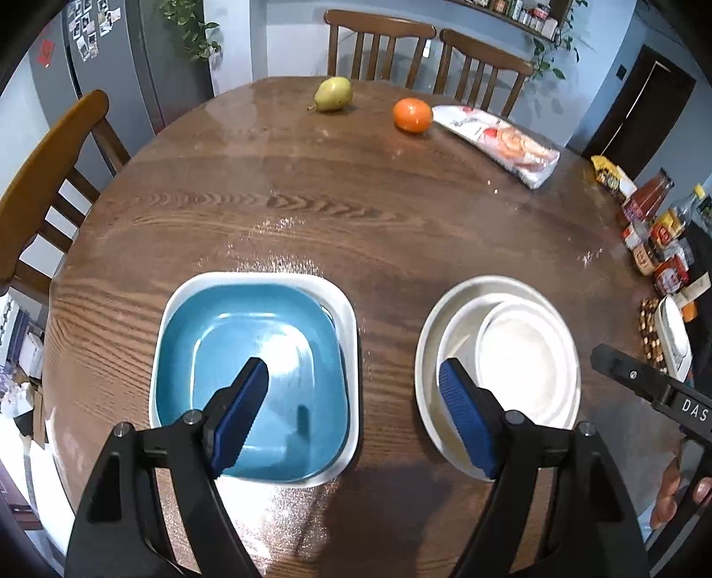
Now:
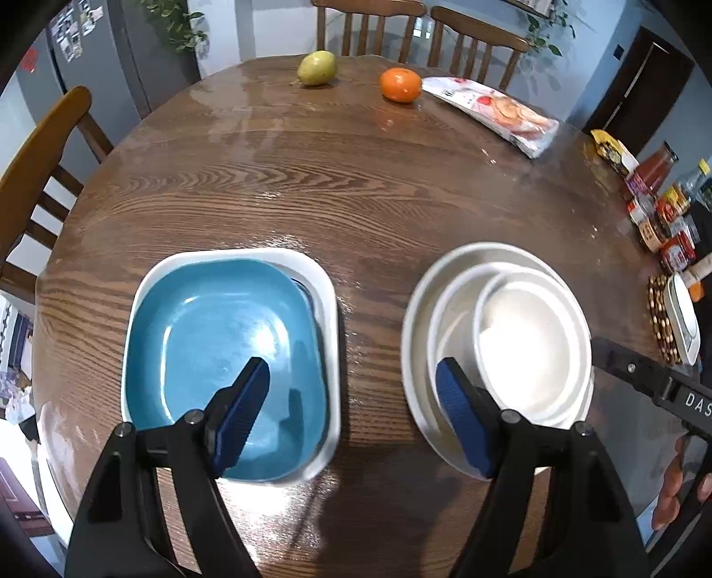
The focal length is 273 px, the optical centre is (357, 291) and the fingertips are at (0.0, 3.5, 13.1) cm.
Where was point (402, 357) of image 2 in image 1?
[415, 376]
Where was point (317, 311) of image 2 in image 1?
[338, 333]
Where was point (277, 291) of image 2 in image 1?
[302, 314]
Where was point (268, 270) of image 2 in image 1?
[294, 293]
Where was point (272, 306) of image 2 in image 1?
[297, 326]
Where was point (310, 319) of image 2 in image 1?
[335, 340]
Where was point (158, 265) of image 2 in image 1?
[186, 283]
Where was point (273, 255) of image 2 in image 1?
[297, 280]
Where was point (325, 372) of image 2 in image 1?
[347, 388]
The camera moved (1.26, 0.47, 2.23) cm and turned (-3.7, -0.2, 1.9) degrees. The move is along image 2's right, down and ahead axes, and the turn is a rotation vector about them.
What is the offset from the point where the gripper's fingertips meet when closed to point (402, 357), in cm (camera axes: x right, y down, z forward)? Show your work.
Same point in image 1: (415, 376)
Lens distortion: too large to triangulate
Depth by eye ≈ 12.2 cm
Right of the camera = (x − centre x) × depth ÷ focal length = (402 − 357) × 12.2 ÷ 273 = 2.0 cm
Down from the camera = (y − centre y) × depth ÷ focal length = (357 − 291) × 12.2 ÷ 273 = 2.9 cm
Offset = (right, down, depth) − fingertips = (2.0, 2.9, 12.2) − (0.0, 3.5, 13.1) = (2.0, -0.6, -0.9) cm
Between the fingers? maybe
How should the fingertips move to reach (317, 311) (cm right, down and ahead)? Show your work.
Same point in image 1: (338, 333)
Lens distortion: small
With the camera's turn undone = (338, 333) rotated by (3.7, 0.2, -1.9) degrees = (340, 316)
Shift in x = 340 − 317 = 23 px
Pixels from centre = 340 − 357 = -17 px
Depth = (focal length × move right − pixels from centre × move ahead) ÷ shift = (273 × 1.26 − (-17) × 2.23) ÷ 23 = (343.98 − (-37.91)) ÷ 23 = 381.89 ÷ 23 = 16.6 cm
Right of the camera = (x − centre x) × depth ÷ focal length = (317 − 357) × 16.6 ÷ 273 = -2.4 cm
Down from the camera = (y − centre y) × depth ÷ focal length = (311 − 291) × 16.6 ÷ 273 = 1.2 cm
Offset = (right, down, depth) − fingertips = (-2.4, 1.2, 16.6) − (0.0, 3.5, 13.1) = (-2.4, -2.3, 3.5) cm
Between the fingers? no
